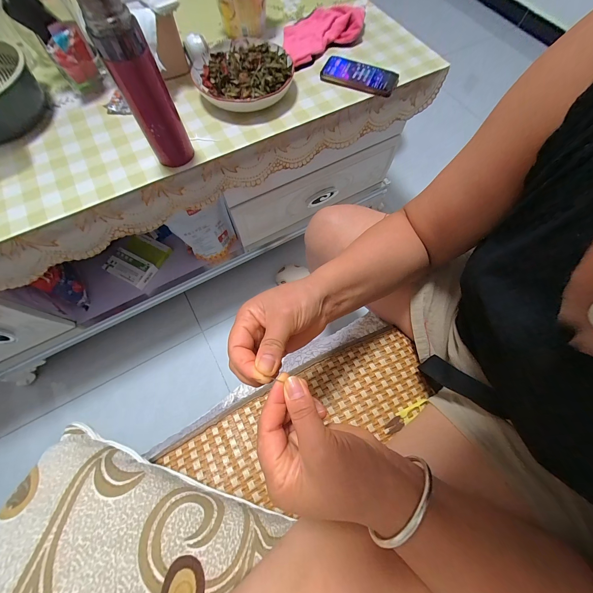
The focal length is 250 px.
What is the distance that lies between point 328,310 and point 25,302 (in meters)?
0.75

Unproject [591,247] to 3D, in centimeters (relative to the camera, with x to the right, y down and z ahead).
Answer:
(21.7, -3.6, 18.7)

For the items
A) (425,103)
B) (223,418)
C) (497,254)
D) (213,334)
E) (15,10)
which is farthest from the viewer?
(213,334)

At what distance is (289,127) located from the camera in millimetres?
540

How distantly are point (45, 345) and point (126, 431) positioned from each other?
33.9 cm

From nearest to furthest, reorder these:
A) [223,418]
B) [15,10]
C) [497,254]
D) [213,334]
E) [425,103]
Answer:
[497,254] → [223,418] → [15,10] → [425,103] → [213,334]

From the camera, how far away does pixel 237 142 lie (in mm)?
517

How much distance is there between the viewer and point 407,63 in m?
0.62

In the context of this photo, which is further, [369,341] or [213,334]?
[213,334]

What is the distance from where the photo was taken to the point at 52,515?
264mm

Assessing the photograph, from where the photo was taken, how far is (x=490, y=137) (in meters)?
0.23

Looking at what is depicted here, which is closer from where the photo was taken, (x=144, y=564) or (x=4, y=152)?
(x=144, y=564)

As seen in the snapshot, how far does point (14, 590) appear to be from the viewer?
0.23 meters

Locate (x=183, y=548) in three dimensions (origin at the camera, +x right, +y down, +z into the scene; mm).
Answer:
(-114, 255, 257)

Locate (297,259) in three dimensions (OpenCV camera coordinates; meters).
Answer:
(0.003, -0.144, 1.006)

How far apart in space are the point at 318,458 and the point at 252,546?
20.3cm

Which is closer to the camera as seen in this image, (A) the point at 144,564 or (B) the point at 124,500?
(A) the point at 144,564

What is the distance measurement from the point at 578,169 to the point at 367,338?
12.23 inches

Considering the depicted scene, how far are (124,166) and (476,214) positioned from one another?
57.6 cm

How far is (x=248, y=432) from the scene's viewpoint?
15.85 inches

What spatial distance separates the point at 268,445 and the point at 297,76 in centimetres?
74.0

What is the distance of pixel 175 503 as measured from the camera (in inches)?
11.10

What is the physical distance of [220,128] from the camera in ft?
1.72
